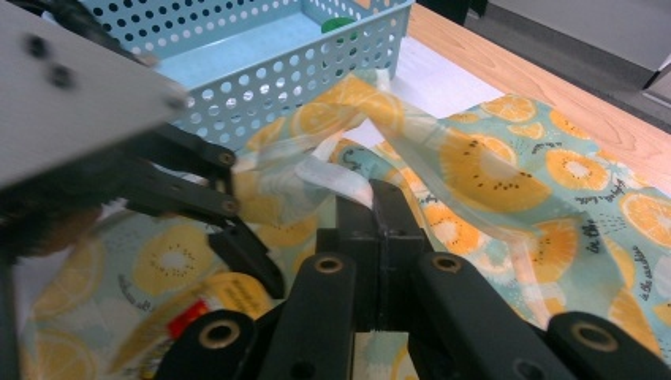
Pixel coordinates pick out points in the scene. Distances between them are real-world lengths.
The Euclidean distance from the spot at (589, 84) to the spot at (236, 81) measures 154.4 centimetres.
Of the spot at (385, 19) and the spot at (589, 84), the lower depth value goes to the spot at (385, 19).
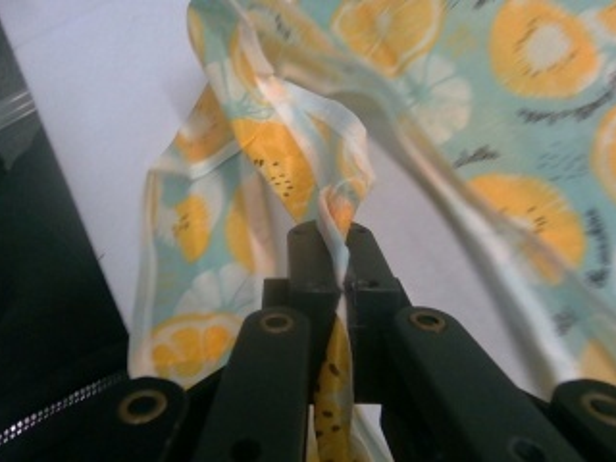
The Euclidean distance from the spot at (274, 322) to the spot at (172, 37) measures 19.8 centimetres.
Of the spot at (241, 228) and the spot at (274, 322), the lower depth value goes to the spot at (274, 322).
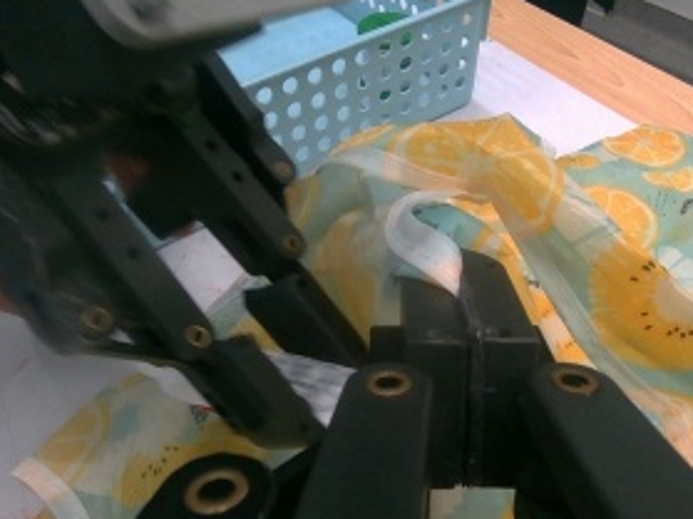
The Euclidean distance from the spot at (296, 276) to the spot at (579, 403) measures 9.3 centimetres.
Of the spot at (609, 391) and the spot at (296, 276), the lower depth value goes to the spot at (609, 391).
